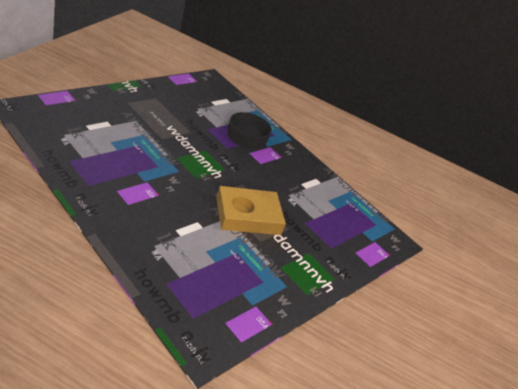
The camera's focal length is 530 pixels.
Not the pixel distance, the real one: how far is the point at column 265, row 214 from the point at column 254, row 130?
~17.0 centimeters

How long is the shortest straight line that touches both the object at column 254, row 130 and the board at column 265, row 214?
~9.2 centimeters

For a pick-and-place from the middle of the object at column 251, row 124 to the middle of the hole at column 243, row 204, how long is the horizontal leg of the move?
~14.7 centimeters

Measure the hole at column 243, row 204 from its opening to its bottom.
~0.9 centimeters

